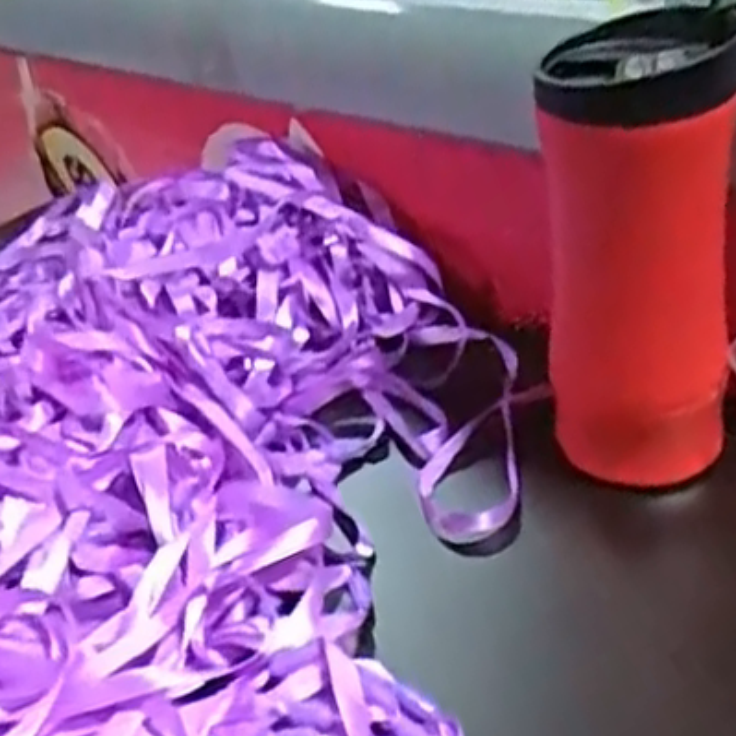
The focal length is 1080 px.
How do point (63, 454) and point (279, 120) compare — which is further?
point (279, 120)

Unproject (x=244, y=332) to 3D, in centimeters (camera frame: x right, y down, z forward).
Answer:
(-6.7, -1.9, 57.8)

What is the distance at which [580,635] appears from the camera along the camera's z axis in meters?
0.488

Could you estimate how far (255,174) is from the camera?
676 mm

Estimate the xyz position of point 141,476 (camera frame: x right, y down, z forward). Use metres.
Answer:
(-0.099, 0.047, 0.468)

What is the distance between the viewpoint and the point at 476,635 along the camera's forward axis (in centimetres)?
49.5

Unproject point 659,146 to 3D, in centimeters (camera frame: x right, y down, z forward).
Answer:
(10.8, -8.2, 40.4)

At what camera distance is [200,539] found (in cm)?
42.9

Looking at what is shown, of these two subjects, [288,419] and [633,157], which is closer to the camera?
[633,157]

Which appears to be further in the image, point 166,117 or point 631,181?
point 166,117

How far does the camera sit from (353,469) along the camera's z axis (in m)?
0.532

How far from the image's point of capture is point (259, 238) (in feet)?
1.958

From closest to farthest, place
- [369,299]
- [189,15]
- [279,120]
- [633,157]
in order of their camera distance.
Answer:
[633,157] → [369,299] → [279,120] → [189,15]

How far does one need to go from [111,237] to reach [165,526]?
253 mm

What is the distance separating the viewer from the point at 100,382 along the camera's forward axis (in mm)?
508

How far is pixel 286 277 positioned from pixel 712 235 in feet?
0.793

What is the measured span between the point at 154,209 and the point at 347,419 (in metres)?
0.204

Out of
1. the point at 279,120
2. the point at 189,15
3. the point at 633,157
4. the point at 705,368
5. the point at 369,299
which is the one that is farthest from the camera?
the point at 189,15

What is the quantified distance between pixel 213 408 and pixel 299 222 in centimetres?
15.0

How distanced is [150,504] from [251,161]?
0.960 ft

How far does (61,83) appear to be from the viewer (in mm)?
892

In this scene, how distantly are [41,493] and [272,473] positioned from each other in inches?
4.10

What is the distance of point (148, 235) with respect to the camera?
64.1cm
